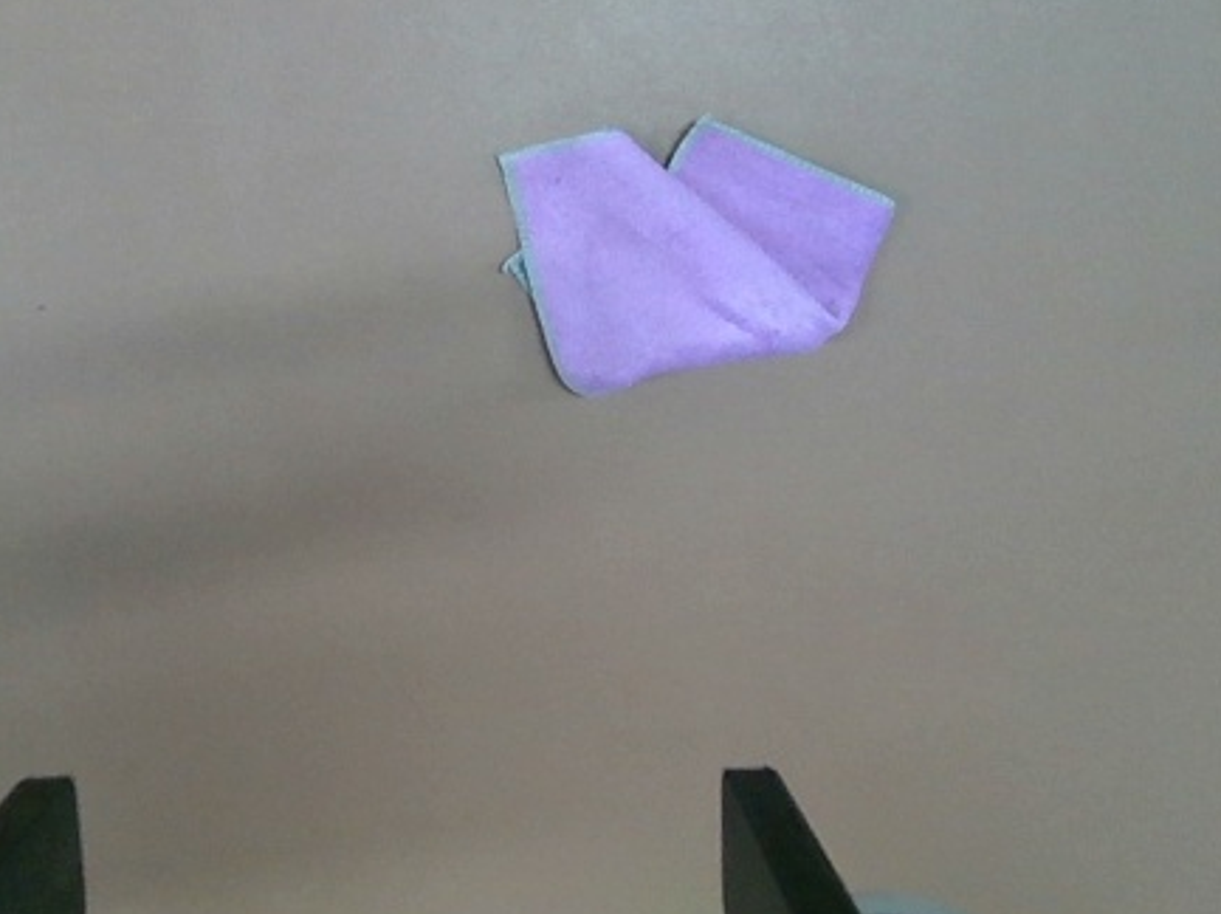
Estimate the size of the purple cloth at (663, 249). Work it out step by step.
Physical span ~ 19.8 cm
Edges: (520, 280), (890, 201)
Span in the image = sqrt((890 - 520)**2 + (280 - 201)**2) = 378 px
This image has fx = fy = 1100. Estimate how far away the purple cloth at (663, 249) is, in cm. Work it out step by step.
Distance = focal length * physical span / span in the image = 1100 * 19.8 / 378 = 57.6 cm
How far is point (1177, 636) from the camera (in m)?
0.623
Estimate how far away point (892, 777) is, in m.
0.646
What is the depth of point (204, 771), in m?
0.656
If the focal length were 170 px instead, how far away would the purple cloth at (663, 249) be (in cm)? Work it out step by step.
Distance = focal length * physical span / span in the image = 170 * 19.8 / 378 = 8.9 cm
